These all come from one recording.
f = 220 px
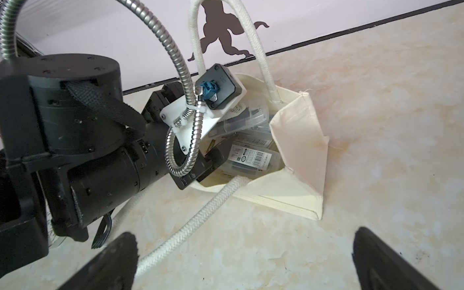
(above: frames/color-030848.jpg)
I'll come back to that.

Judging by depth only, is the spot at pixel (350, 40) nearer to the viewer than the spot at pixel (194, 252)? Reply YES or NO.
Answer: NO
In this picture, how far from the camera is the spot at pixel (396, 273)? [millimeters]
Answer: 75 mm
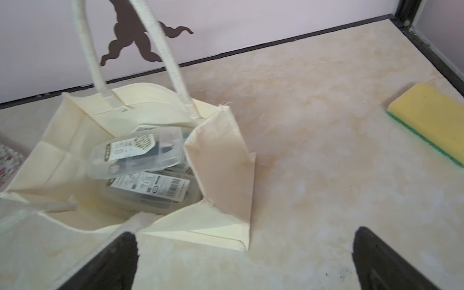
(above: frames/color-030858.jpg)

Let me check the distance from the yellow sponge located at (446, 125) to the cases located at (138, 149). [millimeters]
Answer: 412 mm
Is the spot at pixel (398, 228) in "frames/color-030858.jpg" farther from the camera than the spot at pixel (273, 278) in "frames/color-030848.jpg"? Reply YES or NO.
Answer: NO
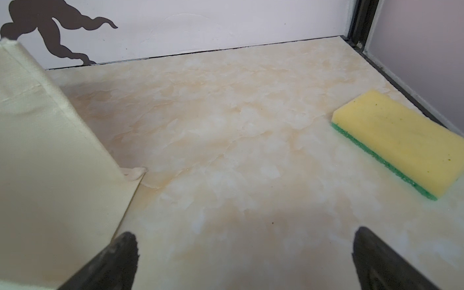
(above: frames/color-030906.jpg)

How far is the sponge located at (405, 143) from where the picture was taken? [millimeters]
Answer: 214 mm
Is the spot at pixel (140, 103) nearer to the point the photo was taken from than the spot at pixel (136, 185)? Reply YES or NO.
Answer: NO
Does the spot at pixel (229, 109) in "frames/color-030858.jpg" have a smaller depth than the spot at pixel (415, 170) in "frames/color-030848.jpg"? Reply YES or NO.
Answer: YES
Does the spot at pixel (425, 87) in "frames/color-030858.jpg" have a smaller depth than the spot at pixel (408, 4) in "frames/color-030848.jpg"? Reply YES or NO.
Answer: YES
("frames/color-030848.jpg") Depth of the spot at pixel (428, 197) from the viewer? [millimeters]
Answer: 273 mm
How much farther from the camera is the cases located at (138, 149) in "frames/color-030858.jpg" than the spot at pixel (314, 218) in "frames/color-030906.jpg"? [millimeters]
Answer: 84 mm
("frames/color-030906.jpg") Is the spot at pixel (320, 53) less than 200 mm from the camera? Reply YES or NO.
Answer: NO
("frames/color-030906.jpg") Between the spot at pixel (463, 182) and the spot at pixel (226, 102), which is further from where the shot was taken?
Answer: The spot at pixel (226, 102)
